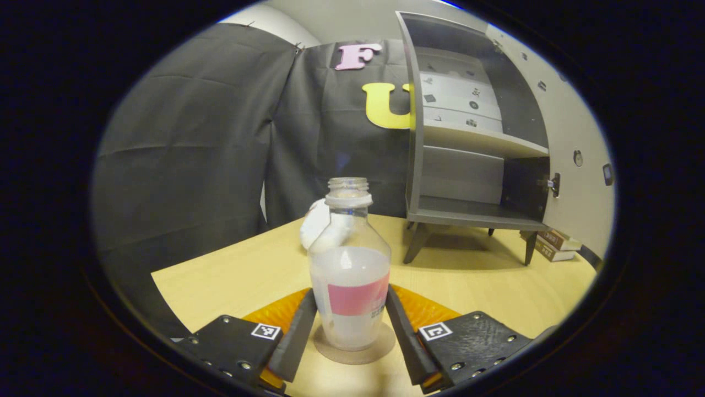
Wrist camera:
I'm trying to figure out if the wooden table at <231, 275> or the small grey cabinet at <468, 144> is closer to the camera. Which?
the wooden table
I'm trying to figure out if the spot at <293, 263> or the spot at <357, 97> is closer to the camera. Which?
the spot at <293, 263>
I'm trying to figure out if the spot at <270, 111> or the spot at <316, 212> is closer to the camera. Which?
the spot at <316, 212>
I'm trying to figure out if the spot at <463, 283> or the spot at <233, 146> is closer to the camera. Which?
the spot at <463, 283>
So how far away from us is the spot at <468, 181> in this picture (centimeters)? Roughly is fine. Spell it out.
fifty-five centimetres
